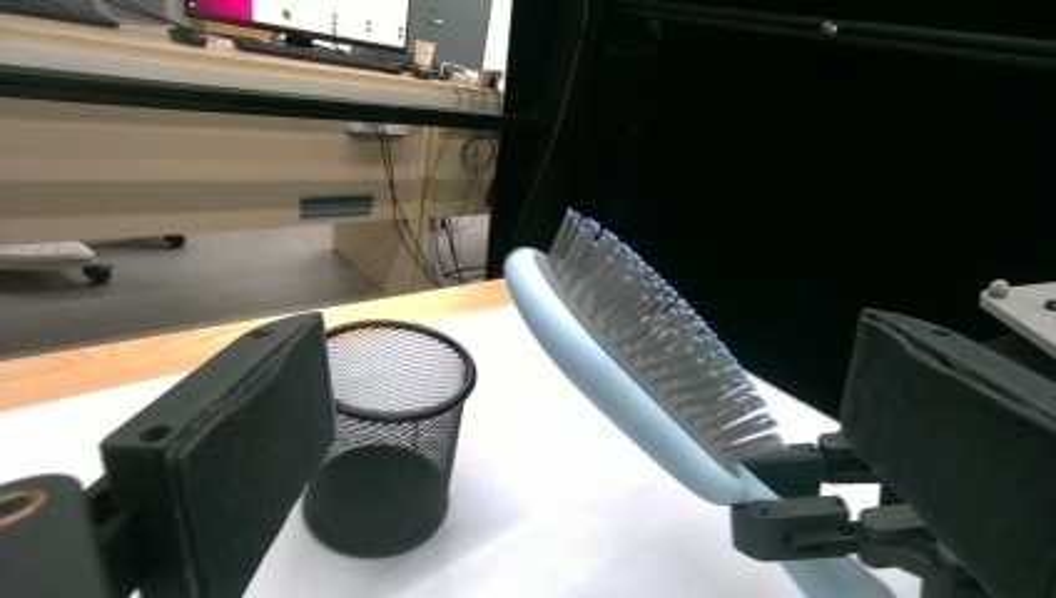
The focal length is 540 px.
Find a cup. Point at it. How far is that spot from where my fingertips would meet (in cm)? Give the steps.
Where the fingertips would meet: pixel (575, 334), depth ~ 11.4 cm
Cup: pixel (402, 367), depth ~ 30.9 cm
Ahead = object depth - fingertip depth = 30.9 - 11.4 = 19.5 cm
Right of the fingertips ~ -8.2 cm
Down from the fingertips ~ 3.2 cm
Straight-line distance = sqrt(ahead**2 + right**2 + down**2) = sqrt(19.5**2 + (-8.2)**2 + 3.2**2) = 21.4 cm
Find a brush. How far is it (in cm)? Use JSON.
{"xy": [621, 332], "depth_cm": 16.9}
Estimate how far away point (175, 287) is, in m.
1.676
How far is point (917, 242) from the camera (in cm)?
102.0
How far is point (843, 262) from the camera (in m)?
1.133
